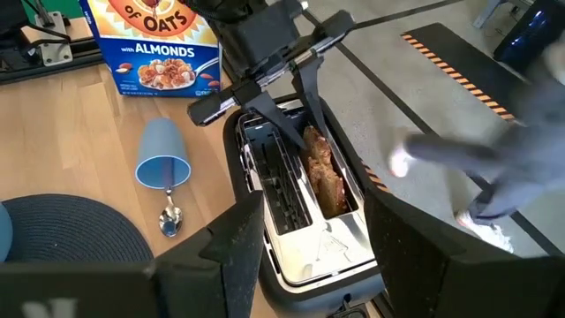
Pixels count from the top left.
> What is the distance between the camera and point (x=374, y=163) in centimetres? Tell me briefly.
Measured from the camera, point (x=374, y=163) is 153cm away.
> i need the depth for point (x=388, y=69)
[centimetres] Tell me briefly.
The z-distance from the camera to point (x=388, y=69) is 199cm.
> Let me check the distance from point (x=334, y=212) to point (x=273, y=272). [centimetres] Tell me briefly.
Point (x=334, y=212) and point (x=273, y=272) are 8cm apart.
> Need depth of point (x=273, y=272) from the camera. [centimetres] Tell me briefly.
From the viewpoint of this photo, point (x=273, y=272) is 25cm away.
> Of point (x=146, y=70) and point (x=500, y=94), which is a longer way from the camera? Answer in a sentence.
Of point (x=146, y=70) and point (x=500, y=94), the one sitting further away is point (x=500, y=94).
> what's the real distance point (x=532, y=224) to point (x=388, y=69)
[centimetres] Tell me briefly.
The distance of point (x=532, y=224) from point (x=388, y=69) is about 122cm.
> Tell me how far into the scene point (x=334, y=212) sits, measured from the camera. [centimetres] Answer in a sentence.
As far as I can tell, point (x=334, y=212) is 27cm from the camera.
> Could you check if point (x=532, y=224) is closer to the camera than 86cm?
no
